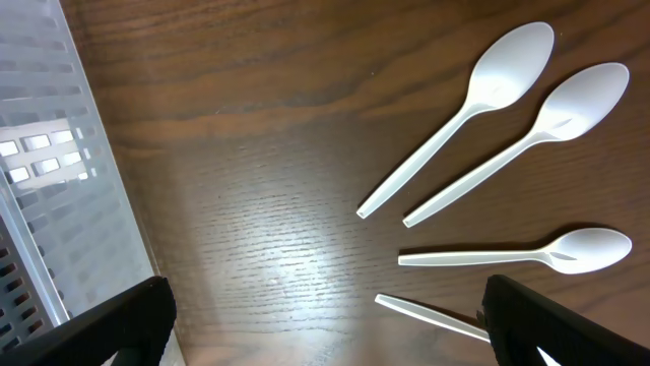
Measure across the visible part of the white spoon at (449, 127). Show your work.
Physical size ≈ 16.8 cm
Endpoints: (361, 217), (549, 27)
Size in the image = √((549 - 361)² + (217 - 27)²) = 267 px
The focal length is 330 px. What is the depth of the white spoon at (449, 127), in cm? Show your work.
Distance from the camera = focal length × physical size / size in the image = 330 × 16.8 / 267 = 20.8 cm
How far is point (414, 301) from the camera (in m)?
0.262
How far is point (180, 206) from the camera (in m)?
0.250
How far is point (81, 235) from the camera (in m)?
0.198
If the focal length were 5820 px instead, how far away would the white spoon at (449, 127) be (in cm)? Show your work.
Distance from the camera = focal length × physical size / size in the image = 5820 × 16.8 / 267 = 366.2 cm
